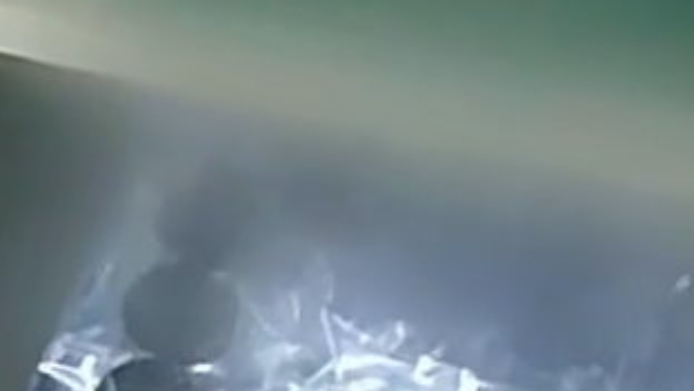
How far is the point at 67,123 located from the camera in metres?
0.644

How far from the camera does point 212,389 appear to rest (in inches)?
16.37

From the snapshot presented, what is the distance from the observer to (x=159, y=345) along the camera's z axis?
1.390ft

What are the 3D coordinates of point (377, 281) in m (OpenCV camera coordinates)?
(0.010, 0.027, 0.442)

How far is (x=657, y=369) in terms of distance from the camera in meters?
0.422

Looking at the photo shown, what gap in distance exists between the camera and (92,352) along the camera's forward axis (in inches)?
16.70

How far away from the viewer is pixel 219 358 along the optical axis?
16.49 inches

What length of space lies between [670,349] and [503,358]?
5.3 centimetres

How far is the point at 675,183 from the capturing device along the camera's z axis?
0.490 meters

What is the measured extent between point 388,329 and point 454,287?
0.029 metres

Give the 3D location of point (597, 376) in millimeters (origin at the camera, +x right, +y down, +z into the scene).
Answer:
(77, 56, 422)

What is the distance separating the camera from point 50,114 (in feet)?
2.100

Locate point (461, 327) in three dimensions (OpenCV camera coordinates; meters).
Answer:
(0.036, 0.041, 0.433)

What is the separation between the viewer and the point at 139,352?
42.2 centimetres
